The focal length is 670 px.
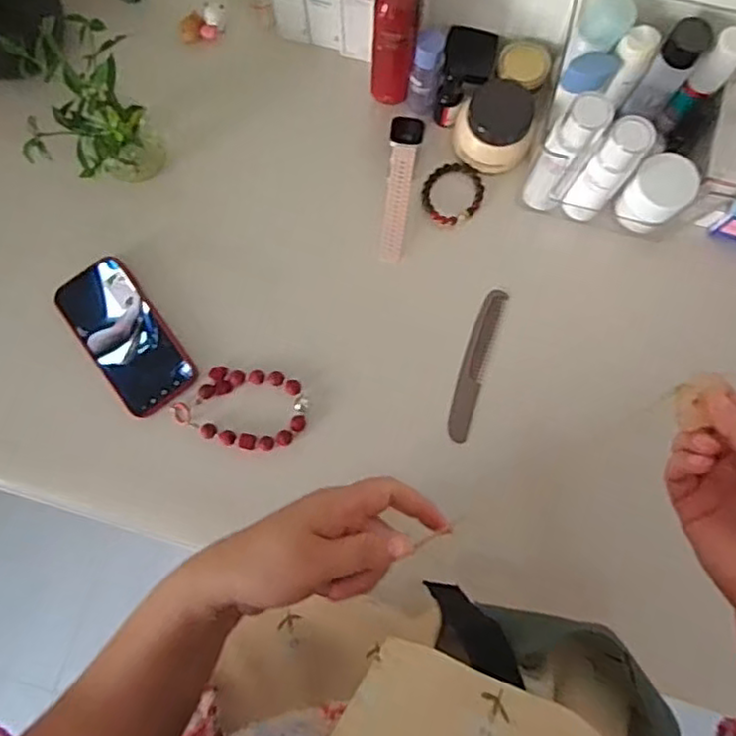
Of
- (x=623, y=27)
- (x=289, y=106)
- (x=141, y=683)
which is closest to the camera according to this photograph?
(x=141, y=683)

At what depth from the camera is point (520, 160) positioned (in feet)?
2.35

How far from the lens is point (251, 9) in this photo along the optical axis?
735 mm

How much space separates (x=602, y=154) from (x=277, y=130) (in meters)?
0.36

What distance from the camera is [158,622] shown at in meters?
0.41

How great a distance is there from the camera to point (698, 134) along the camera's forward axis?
683mm

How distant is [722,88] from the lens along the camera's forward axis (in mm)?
655

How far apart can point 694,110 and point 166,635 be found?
2.201 ft

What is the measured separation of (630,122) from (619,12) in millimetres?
114

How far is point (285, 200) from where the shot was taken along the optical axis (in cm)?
74.7

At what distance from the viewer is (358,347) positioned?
71.9cm

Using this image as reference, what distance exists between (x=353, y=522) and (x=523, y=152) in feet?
1.52

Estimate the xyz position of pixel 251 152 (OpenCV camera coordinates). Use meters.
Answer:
(-0.135, -0.251, 0.756)

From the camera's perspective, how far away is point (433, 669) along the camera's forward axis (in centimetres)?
34.4

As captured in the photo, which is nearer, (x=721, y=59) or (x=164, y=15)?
(x=721, y=59)

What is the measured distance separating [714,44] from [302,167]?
1.382ft

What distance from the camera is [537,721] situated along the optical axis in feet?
1.16

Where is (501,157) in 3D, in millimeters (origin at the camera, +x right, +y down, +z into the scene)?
(142, -228, 712)

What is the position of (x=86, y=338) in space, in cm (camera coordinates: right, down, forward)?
(-28.9, -3.3, 68.3)

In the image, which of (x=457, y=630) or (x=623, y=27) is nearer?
(x=457, y=630)

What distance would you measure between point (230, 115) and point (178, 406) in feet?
1.12

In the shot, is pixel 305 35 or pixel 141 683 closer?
pixel 141 683

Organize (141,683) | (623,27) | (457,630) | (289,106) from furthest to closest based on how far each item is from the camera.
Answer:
(289,106) > (623,27) > (457,630) > (141,683)
